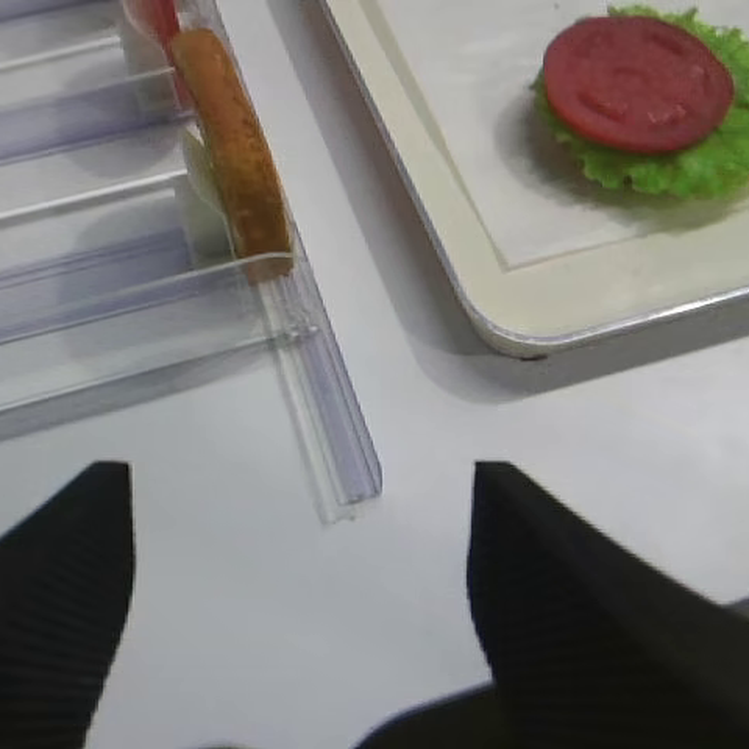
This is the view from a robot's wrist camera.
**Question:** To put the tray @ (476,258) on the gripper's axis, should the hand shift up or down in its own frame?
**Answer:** down

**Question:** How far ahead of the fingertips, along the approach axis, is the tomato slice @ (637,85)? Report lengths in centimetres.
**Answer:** 26.4

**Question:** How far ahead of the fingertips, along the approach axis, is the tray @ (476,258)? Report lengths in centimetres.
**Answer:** 22.8

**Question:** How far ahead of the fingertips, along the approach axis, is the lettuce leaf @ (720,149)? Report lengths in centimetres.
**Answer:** 24.1

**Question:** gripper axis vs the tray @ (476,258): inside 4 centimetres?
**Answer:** no

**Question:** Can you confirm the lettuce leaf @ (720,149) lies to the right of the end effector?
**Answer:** yes

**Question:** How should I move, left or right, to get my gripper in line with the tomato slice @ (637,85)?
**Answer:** right

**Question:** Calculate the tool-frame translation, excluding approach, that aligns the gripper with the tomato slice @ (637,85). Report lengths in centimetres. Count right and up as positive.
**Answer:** [15.5, 5.0]

